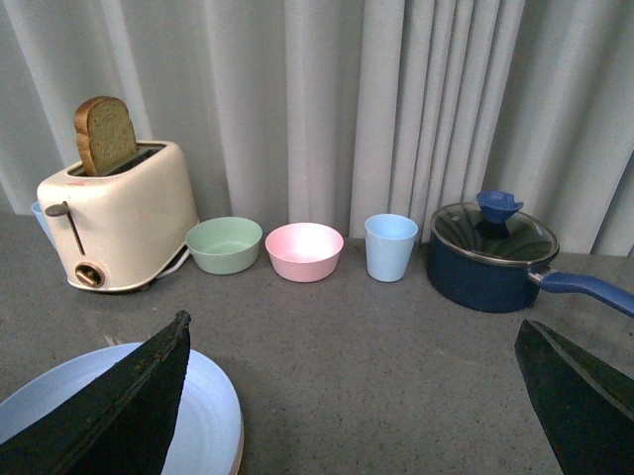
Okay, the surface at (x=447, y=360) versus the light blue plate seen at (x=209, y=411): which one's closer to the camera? the light blue plate seen at (x=209, y=411)
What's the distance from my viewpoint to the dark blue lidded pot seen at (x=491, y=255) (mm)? 493 millimetres
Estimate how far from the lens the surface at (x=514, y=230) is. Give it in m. 0.549 metres
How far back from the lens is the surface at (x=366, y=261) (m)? 0.636 metres
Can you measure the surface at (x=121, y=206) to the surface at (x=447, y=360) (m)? 0.438 metres
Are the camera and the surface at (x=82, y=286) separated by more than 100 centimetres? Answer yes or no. no
